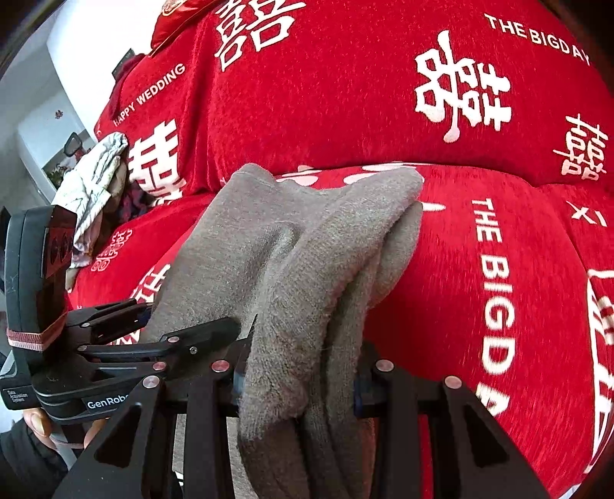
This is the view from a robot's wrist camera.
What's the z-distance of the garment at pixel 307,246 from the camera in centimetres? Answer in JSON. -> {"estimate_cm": 9.4}
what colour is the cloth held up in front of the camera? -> greyish brown
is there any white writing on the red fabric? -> yes, there's white lettering on the red fabric.
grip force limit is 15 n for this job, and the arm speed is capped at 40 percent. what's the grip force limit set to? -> 15 n
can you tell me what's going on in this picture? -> a black gripper is holding up a piece of soft fabric in front of red fabric printed with white lettering and chinese characters, with a hand at the lower left and some clothes piled in the background.
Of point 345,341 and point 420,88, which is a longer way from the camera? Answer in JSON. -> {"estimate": "point 420,88"}
